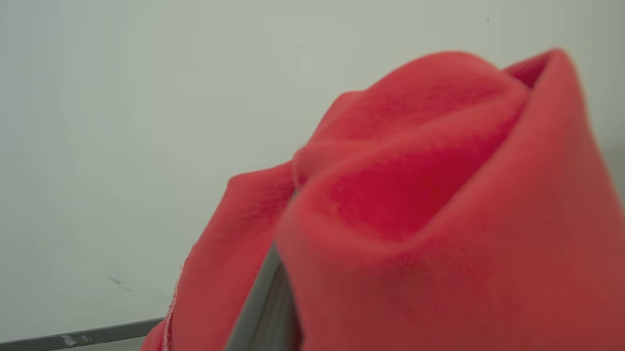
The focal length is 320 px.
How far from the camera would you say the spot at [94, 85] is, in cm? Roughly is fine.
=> 53 centimeters
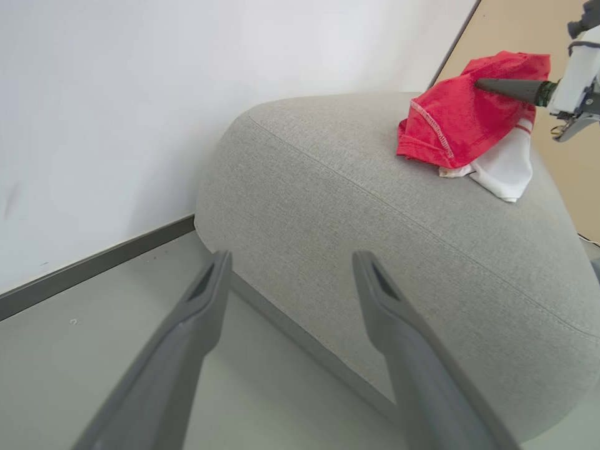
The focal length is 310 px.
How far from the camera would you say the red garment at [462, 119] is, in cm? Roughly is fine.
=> 35 centimeters
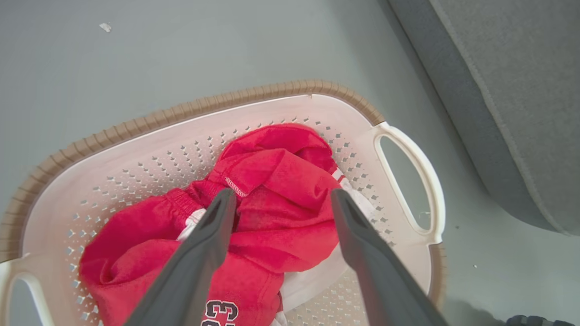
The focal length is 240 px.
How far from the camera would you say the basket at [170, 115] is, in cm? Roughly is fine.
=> 17 centimeters
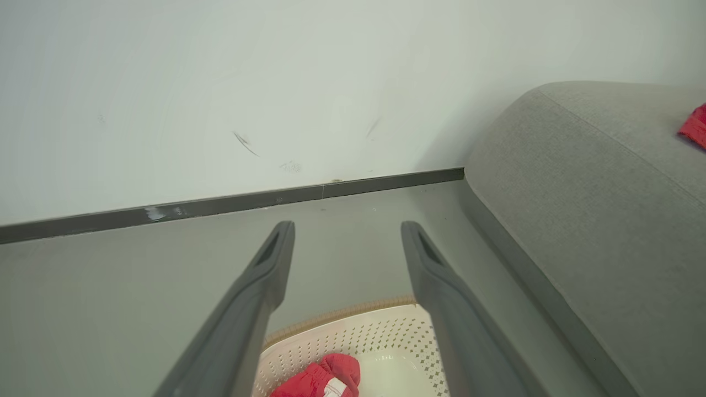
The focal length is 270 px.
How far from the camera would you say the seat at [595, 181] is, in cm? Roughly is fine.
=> 37 centimeters
